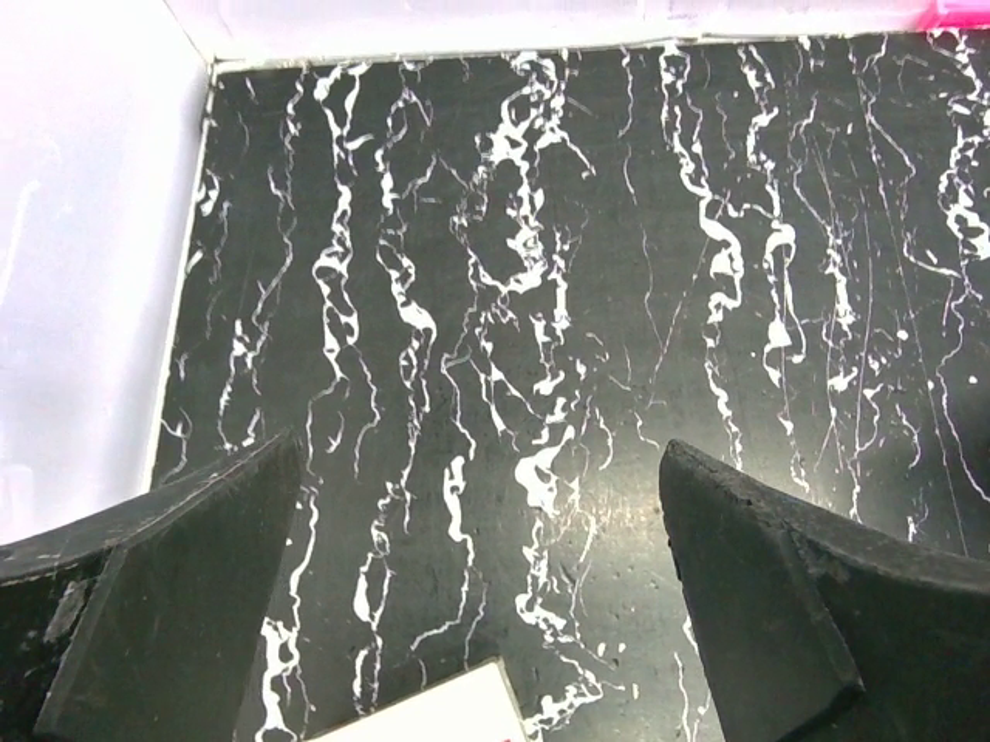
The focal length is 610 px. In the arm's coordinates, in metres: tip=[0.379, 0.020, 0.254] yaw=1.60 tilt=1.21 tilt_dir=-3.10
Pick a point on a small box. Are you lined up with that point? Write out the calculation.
Small box: at (469, 707)
Going straight down, the gripper lands at: (500, 534)
Offset right in the image ≈ -0.016 m
Offset up in the image ≈ -0.092 m
Image right, in the arm's axes = (cos(yaw), sin(yaw)) = (cos(1.60), sin(1.60)) = (-0.029, 1.000)
Image up, in the arm's axes = (-sin(yaw), cos(yaw)) = (-1.000, -0.029)
Move = offset right * image right + offset up * image up = -0.016 * (-0.029, 1.000) + (-0.092) * (-1.000, -0.029) = (0.092, -0.013) m
New position = tip + move = (0.379, 0.020) + (0.092, -0.013) = (0.471, 0.007) m
Length of the move = sqrt(0.092^2 + (-0.013)^2) = 0.093 m
Lined up (within 0.02 m)? 0.093 >= 0.02, so no
